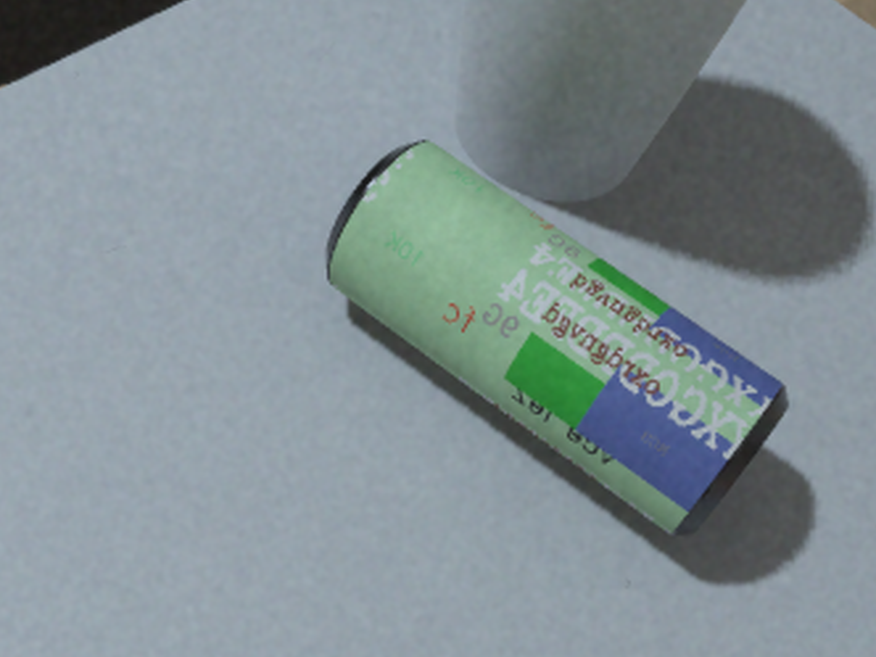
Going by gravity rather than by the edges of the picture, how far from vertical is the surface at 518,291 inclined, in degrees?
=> 61 degrees
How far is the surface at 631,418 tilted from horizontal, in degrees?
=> 51 degrees
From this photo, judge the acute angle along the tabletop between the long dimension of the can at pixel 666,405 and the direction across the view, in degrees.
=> 37 degrees
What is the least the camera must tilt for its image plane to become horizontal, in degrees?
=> 38 degrees
